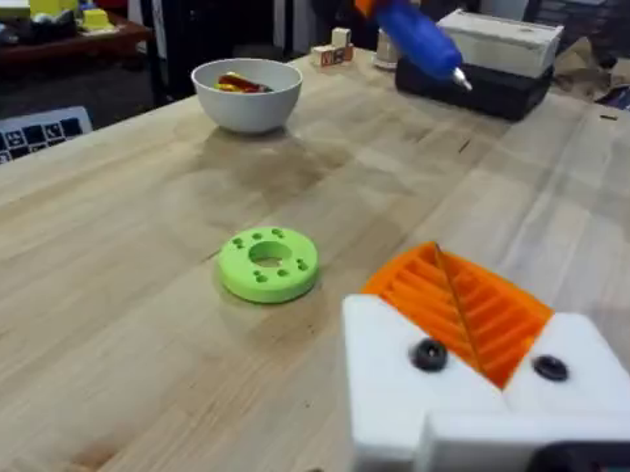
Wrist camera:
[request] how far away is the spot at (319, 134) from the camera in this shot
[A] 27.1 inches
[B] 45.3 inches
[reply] A
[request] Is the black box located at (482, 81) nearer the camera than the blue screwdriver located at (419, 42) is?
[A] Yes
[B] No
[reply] B
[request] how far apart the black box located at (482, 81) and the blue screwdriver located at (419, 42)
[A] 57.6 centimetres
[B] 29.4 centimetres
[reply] B
